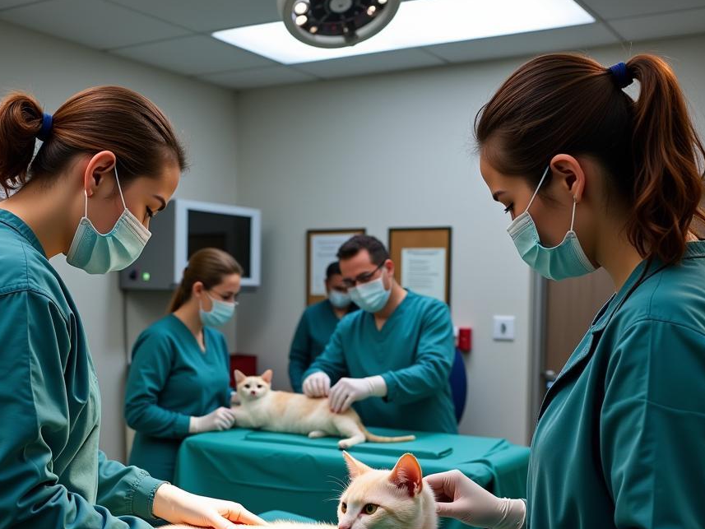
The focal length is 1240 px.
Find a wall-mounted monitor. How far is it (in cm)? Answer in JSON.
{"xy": [192, 238], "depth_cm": 435.8}
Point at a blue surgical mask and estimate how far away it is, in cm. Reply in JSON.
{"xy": [545, 256], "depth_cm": 157.7}
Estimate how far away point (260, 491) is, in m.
3.01
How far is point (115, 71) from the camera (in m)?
4.21
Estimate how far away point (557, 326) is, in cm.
427.6
